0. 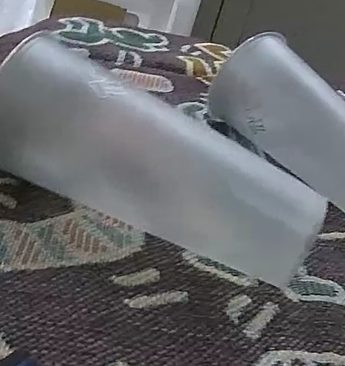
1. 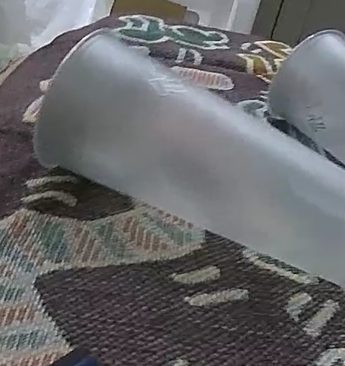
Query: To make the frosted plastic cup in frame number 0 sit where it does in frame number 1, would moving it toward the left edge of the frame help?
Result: No.
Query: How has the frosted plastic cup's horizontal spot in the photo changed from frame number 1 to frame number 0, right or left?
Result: Left.
